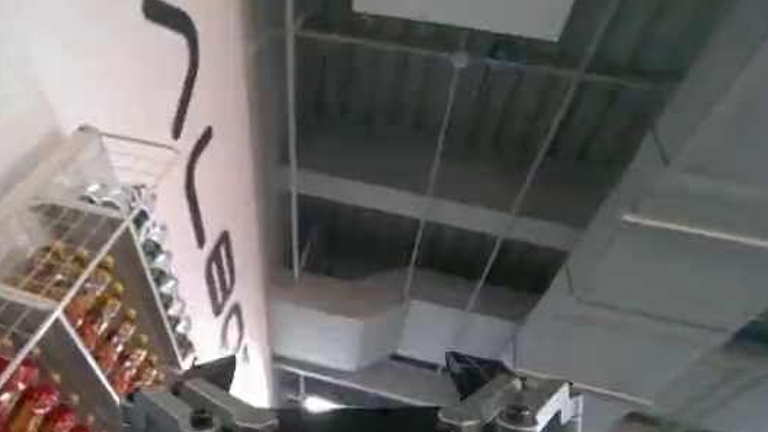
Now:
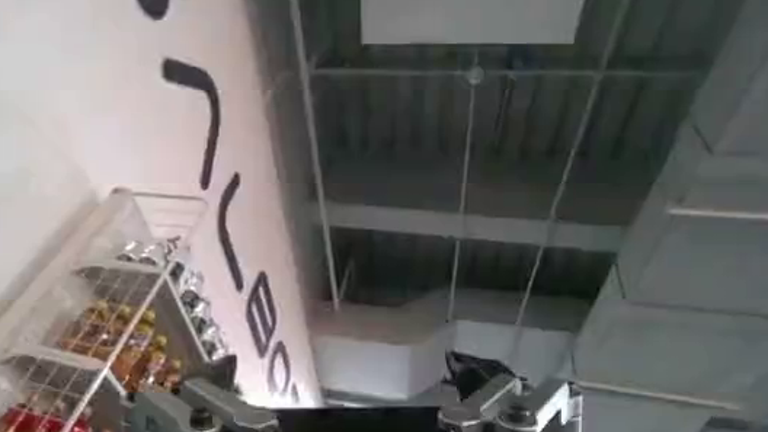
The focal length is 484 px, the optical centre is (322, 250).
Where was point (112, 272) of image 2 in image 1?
[72, 213]
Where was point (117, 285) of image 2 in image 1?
[76, 226]
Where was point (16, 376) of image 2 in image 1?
out of view
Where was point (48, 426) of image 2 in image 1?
out of view
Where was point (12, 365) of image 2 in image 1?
out of view
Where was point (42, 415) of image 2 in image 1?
out of view
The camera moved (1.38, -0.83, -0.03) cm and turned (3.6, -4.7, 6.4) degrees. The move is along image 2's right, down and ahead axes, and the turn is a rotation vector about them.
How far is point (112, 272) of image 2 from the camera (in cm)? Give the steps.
Match in image 1: (72, 213)
Lens distortion: small
Without the rotation = (72, 213) rotated by (-3.6, 4.7, -6.4) degrees = (120, 269)
Disparity in x = 120 - 112 = 8 px, too small to triangulate
Depth by eye ~ 99.6 cm
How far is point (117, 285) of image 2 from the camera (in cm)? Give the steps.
Match in image 1: (76, 226)
Lens distortion: small
Without the rotation = (76, 226) rotated by (-3.6, 4.7, -6.4) degrees = (124, 281)
Disparity in x = 124 - 117 = 7 px, too small to triangulate
Depth by eye ~ 99.5 cm
